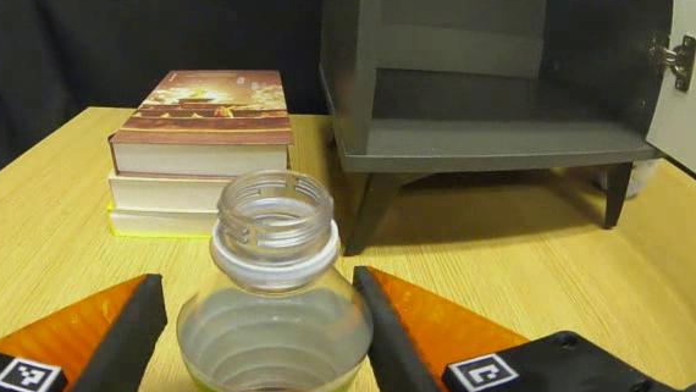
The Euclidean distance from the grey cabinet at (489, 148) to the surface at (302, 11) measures 19.4 inches.
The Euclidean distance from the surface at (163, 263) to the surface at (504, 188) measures 17.5 inches.
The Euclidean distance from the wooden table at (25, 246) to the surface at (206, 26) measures 21.8 inches.
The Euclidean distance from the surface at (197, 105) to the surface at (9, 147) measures 28.7 inches.
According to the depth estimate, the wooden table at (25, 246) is 12.0 inches from the camera.
